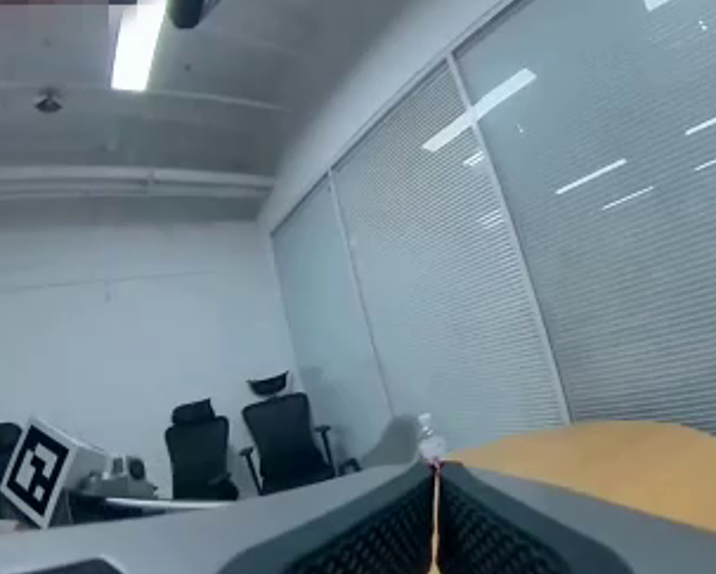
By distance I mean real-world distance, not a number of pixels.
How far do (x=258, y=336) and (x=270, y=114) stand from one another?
1948 millimetres

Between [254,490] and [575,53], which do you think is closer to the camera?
[575,53]

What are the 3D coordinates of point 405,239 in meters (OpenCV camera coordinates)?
(0.234, -0.241, 1.795)

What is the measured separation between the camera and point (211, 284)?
3051 mm

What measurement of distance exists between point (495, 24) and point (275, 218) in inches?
90.36

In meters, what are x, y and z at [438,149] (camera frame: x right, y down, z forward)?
(0.354, -0.640, 1.567)

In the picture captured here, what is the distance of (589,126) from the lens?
0.987m

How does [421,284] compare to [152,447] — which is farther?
[152,447]

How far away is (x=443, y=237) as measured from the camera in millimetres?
1583

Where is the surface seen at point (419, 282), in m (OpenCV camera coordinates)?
(0.299, -0.024, 1.739)

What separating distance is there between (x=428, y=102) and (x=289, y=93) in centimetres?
164.6

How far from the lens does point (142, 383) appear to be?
104.51 inches

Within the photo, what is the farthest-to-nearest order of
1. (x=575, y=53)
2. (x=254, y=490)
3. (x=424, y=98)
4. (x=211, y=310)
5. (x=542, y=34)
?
1. (x=211, y=310)
2. (x=254, y=490)
3. (x=424, y=98)
4. (x=542, y=34)
5. (x=575, y=53)

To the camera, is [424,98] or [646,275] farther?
[424,98]

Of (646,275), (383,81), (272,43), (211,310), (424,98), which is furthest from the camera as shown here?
(211,310)

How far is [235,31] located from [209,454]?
2990 millimetres

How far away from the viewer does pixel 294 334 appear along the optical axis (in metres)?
3.041

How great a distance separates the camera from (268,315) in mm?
3159

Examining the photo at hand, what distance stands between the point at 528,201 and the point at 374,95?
1.176m

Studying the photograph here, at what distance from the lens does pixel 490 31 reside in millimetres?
1265

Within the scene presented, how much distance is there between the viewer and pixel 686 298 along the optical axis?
0.780 meters

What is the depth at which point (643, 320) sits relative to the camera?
35.28 inches

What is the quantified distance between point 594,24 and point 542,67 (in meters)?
0.249
